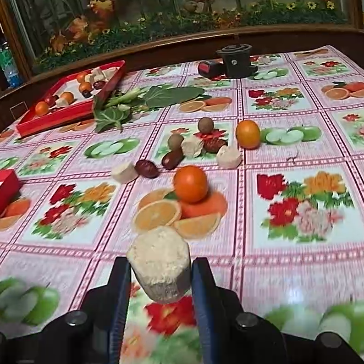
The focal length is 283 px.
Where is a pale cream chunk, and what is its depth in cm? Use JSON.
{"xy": [159, 269], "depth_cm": 10.9}
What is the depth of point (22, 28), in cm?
127.4
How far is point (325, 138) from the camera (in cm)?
28.9
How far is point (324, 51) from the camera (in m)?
0.507
